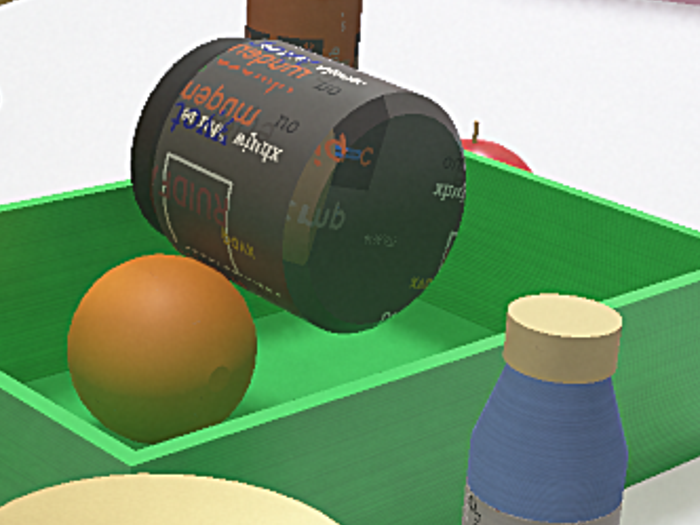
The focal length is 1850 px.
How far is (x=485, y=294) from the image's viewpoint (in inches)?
31.31

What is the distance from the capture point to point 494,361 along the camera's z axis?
0.592 metres

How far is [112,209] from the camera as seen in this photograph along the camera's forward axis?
717mm

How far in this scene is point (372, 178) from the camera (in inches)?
24.82

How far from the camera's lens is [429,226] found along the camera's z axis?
0.661 metres

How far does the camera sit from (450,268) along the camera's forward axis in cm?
80.8

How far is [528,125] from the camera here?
112.3 centimetres
